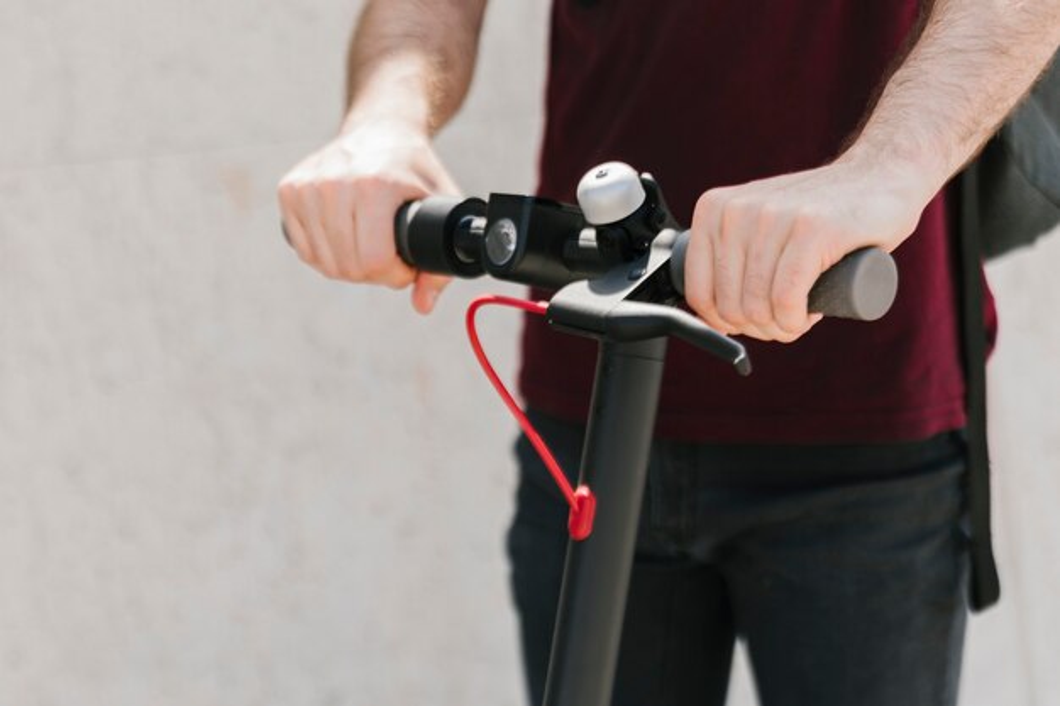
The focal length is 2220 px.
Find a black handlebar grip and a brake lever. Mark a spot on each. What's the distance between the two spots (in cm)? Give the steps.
Black handlebar grip: at (833, 286), depth ≈ 121.2 cm
Brake lever: at (639, 308), depth ≈ 120.1 cm
Difference in the image plane ≈ 10.8 cm
Depth difference = 121.2 − 120.1 = 1.1 cm
Total distance = √(difference in the image plane² + depth difference²) = √(10.8² + 1.1²) = 10.9 cm
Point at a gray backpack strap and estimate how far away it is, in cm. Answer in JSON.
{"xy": [974, 395], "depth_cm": 157.7}
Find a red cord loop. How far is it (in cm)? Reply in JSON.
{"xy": [539, 444], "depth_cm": 129.8}
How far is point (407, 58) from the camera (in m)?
1.656
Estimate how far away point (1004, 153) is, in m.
1.533
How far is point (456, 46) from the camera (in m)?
1.716
